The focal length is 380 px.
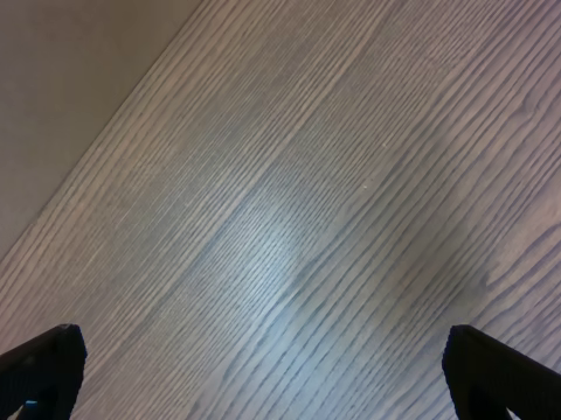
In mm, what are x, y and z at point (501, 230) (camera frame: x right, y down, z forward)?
(183, 17, 324)

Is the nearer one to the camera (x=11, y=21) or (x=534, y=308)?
(x=11, y=21)

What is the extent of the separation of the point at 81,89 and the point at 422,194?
0.322m

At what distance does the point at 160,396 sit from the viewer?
34.8cm

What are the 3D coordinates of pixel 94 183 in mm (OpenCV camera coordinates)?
(-194, -27, 382)

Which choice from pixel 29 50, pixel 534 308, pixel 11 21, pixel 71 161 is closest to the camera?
pixel 11 21

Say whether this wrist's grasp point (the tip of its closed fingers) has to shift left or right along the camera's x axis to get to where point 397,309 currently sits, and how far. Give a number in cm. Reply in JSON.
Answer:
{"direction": "right", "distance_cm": 10.5}

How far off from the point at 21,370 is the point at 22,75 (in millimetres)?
295

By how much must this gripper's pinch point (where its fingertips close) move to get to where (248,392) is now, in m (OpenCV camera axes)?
(-0.023, 0.129, 0.243)

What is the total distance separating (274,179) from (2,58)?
0.761 feet

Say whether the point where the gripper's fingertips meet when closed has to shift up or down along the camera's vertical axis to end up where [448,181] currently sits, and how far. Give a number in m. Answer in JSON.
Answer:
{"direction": "up", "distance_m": 0.059}

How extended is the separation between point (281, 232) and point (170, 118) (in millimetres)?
162

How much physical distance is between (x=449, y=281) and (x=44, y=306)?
389mm

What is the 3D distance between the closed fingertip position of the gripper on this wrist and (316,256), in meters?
0.250

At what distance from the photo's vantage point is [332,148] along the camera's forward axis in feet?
1.153

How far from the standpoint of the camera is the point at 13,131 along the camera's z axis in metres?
0.306

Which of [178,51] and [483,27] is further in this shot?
[178,51]

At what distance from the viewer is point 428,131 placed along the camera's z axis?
34.1cm

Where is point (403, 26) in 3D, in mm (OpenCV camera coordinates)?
(113, -170, 355)

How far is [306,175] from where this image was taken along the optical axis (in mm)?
352

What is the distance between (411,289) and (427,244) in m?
0.041

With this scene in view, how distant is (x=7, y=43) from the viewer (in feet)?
0.850

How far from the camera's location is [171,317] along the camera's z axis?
35.5 cm

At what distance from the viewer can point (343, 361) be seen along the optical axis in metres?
0.329

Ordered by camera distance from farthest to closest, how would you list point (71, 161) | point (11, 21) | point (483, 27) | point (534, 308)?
point (71, 161) > point (483, 27) > point (534, 308) > point (11, 21)

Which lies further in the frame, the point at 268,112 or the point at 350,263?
the point at 268,112

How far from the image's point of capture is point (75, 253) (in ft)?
1.236
